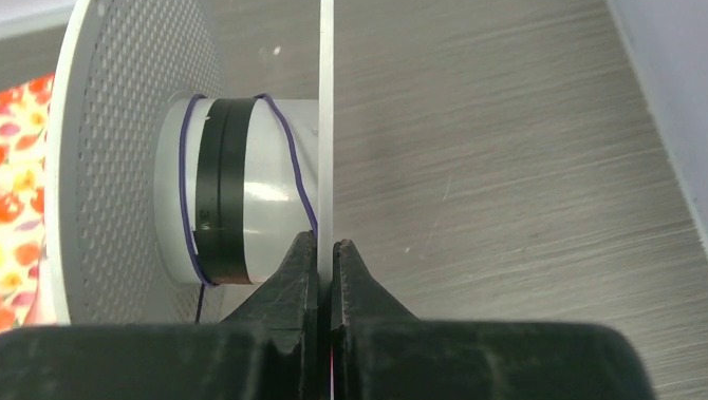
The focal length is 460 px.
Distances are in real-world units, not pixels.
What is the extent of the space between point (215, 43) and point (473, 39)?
1.321ft

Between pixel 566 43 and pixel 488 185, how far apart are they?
19.6cm

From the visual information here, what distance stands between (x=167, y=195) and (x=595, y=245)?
17.97 inches

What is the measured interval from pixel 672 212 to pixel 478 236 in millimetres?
204

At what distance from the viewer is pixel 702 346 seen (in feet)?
1.500

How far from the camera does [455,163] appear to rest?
1.664ft

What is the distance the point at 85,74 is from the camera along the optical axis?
11.3cm

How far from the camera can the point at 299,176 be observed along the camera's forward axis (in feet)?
0.520

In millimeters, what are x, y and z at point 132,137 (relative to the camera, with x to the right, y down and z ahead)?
(-69, -20, 140)

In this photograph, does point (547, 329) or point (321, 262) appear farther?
point (321, 262)

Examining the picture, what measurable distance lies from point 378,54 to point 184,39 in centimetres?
39.0

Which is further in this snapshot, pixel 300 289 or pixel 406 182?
pixel 406 182

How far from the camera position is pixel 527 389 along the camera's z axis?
3.3 centimetres

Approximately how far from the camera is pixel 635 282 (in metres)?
0.473

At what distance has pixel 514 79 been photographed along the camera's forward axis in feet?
1.724

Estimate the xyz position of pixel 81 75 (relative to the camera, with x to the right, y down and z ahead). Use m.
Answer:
(-0.069, -0.031, 0.112)

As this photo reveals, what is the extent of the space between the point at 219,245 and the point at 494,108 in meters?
0.428

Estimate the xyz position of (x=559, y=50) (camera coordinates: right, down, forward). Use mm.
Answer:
(237, -173, 531)

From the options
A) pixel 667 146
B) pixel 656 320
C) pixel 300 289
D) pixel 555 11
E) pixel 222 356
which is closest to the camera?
pixel 222 356

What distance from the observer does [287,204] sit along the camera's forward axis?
159 mm

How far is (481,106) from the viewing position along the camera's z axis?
52.0 cm

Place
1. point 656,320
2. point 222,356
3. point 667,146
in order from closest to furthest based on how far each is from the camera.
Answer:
1. point 222,356
2. point 656,320
3. point 667,146

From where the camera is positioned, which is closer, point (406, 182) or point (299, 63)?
point (406, 182)
